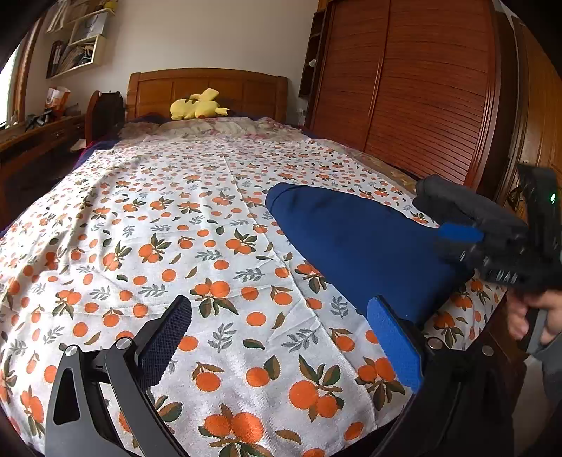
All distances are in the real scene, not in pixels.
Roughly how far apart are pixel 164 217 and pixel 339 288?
329 millimetres

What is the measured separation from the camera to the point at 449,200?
17.18 inches

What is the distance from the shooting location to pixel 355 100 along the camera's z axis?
3.779 ft

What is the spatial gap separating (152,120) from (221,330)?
5.808 ft

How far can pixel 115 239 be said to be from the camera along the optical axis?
0.288 metres

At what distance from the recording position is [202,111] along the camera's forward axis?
140.6cm

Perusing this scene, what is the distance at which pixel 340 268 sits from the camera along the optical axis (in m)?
0.248

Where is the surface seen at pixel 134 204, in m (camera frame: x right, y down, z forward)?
(-0.317, -0.071, 0.393)

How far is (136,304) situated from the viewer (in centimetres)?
20.4

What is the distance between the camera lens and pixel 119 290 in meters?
0.214

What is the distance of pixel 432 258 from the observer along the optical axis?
206mm

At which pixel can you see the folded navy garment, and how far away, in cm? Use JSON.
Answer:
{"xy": [355, 243], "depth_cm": 26.2}

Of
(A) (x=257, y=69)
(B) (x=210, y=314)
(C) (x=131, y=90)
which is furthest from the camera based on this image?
(A) (x=257, y=69)

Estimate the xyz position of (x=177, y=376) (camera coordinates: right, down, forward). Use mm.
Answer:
(-88, 120, 142)

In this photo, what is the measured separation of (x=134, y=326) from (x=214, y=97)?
1808 millimetres

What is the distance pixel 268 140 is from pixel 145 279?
1114mm

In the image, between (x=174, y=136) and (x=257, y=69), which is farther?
(x=257, y=69)

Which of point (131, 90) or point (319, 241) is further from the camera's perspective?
point (131, 90)
